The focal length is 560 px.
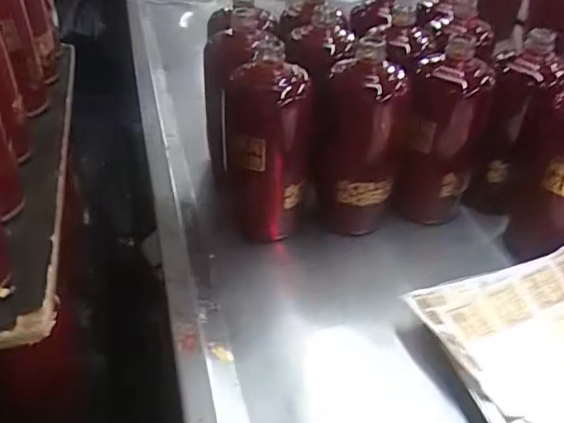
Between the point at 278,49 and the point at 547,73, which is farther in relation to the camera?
the point at 547,73

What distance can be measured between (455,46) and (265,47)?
0.605 ft

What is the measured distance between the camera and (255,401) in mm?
414

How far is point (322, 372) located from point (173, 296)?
5.84 inches

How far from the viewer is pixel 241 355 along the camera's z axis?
45.4 centimetres

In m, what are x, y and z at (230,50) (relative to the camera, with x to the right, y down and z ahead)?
(-0.052, -0.163, 0.562)

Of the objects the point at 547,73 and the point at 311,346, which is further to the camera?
the point at 547,73

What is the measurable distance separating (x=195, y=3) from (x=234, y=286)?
92.9 cm

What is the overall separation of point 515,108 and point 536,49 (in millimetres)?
60

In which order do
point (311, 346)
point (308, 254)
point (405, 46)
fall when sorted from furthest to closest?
point (405, 46)
point (308, 254)
point (311, 346)

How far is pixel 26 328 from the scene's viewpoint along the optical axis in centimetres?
42.4

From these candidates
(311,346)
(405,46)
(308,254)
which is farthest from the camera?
(405,46)

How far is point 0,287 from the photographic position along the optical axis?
0.442 meters

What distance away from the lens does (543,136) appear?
0.577m

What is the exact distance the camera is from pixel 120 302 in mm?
735

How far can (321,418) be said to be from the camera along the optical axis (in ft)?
1.324

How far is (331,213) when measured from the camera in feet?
1.833

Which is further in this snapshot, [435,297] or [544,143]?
[544,143]

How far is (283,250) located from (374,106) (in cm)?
16.6

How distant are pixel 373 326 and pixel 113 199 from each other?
80.0 centimetres

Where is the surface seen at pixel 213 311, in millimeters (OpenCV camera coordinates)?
(-60, 87, 485)

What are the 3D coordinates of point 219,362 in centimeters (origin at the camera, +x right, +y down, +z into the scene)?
(-4.9, 12.0, 44.0)

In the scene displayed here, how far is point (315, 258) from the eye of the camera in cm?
54.2
